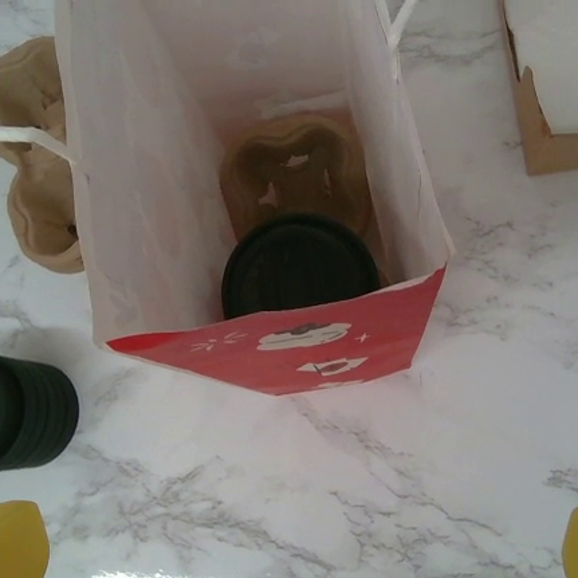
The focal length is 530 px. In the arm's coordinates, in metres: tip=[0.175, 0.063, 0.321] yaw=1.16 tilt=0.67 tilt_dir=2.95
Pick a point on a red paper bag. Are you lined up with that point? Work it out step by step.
Red paper bag: pixel (315, 346)
Spot straight below the gripper: (377, 467)
Error right in the picture ≈ -0.019 m
Error up in the picture ≈ 0.058 m
Picture right, in the arm's axes = (cos(yaw), sin(yaw)) = (cos(1.16), sin(1.16)) = (0.399, 0.917)
Picture up, in the arm's axes = (-sin(yaw), cos(yaw)) = (-0.917, 0.399)
Move = error right · picture right + error up · picture up = -0.019 · (0.399, 0.917) + 0.058 · (-0.917, 0.399) = (-0.061, 0.006) m
Target = tip + move = (0.175, 0.063) + (-0.061, 0.006) = (0.114, 0.069) m
Length of the move = √((-0.061)² + 0.006²) = 0.061 m
Lined up (within 0.02 m)? 0.061 ≥ 0.02, so no
